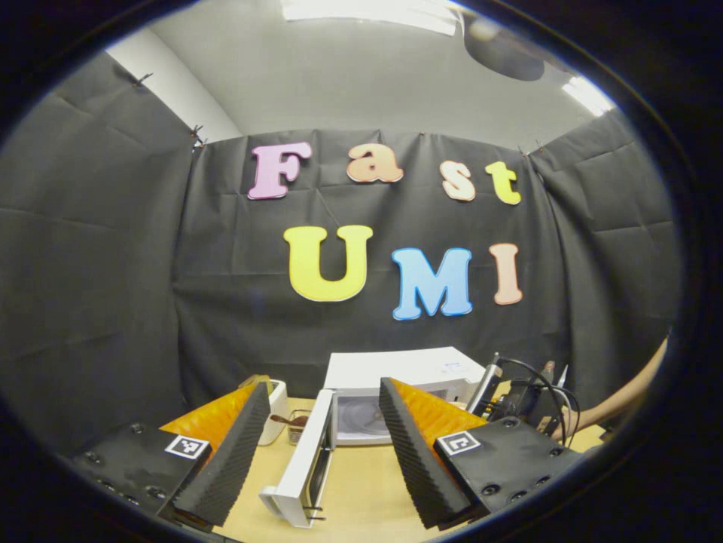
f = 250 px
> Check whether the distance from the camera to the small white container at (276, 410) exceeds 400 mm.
yep
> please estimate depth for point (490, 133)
201.6 cm
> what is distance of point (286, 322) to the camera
87.5 cm
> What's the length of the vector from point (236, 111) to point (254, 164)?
203.5 cm
